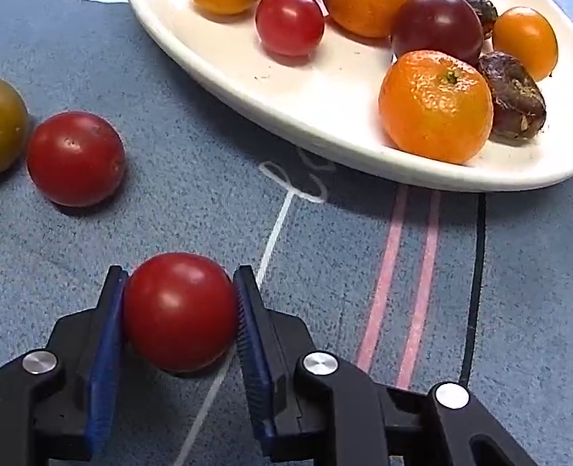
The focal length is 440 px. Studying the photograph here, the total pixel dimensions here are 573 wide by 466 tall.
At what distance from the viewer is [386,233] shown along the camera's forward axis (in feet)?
0.490

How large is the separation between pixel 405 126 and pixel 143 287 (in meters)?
0.099

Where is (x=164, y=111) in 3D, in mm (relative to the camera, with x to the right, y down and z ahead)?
(-46, -46, 158)

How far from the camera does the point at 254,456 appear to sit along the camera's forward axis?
109 millimetres

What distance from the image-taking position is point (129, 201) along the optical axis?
0.453ft

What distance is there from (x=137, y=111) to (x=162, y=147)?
0.021 metres

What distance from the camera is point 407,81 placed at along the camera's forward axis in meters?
0.142

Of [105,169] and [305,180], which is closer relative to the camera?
[105,169]

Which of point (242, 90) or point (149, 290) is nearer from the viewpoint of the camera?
point (149, 290)

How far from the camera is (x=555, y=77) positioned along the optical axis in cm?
20.1

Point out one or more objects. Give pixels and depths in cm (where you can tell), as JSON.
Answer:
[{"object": "black cable", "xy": [474, 290]}, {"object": "red tomato", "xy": [180, 310], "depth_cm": 10.1}, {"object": "white oval plate", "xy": [232, 82]}]

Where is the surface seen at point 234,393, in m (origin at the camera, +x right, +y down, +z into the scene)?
(-0.013, 0.044, 0.117)

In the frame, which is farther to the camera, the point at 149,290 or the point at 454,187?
the point at 454,187

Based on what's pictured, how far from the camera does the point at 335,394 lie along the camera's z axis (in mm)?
76

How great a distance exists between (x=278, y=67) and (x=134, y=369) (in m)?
0.129

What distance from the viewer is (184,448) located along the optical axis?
0.107 metres

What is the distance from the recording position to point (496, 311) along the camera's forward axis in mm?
141

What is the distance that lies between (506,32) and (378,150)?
13.7 centimetres
